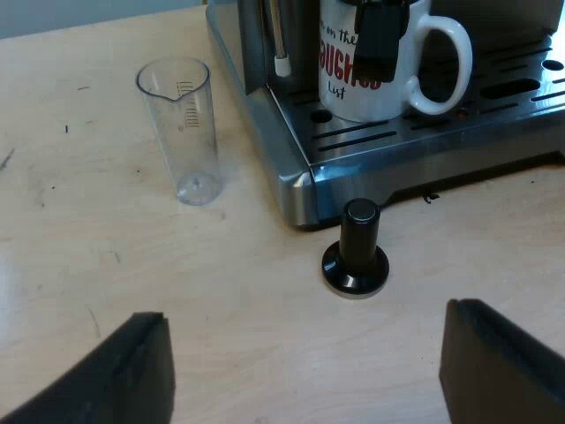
**Question:** Next, the distance between point (237, 16) and point (472, 131). Answer in m.
**Answer:** 0.209 m

**Question:** Looking at this photo, what's the depth of point (46, 299), in m?
**Answer:** 0.391 m

**Question:** Could you check which is nearer to the camera, point (344, 346) or point (537, 365)?
**Answer:** Point (537, 365)

**Question:** Estimate depth: point (237, 16). Answer in m.
**Answer:** 0.435 m

**Question:** What's nearer the camera in this picture, point (393, 66) or point (370, 222)?
**Answer:** Point (393, 66)

**Question:** Tell me how far into the scene point (472, 131) sits, measured from the camera. Answer in m.
**Answer:** 0.424 m

**Question:** Now find how far point (344, 346) is from point (46, 299). Answer in m.
**Answer:** 0.217 m

**Question:** Based on this photo, what's the distance between point (537, 365) and point (393, 66), in m?
**Answer:** 0.191 m

